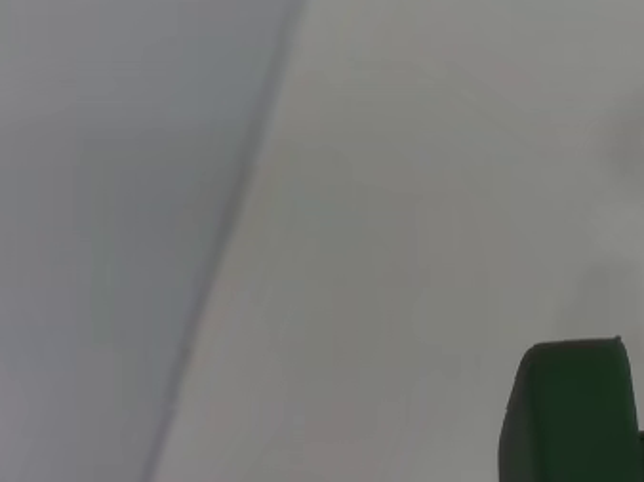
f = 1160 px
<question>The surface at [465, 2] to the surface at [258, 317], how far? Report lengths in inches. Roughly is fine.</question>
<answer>6</answer>
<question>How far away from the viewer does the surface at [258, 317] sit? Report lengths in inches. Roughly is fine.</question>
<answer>18</answer>
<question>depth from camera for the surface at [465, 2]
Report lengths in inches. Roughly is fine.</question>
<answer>18</answer>
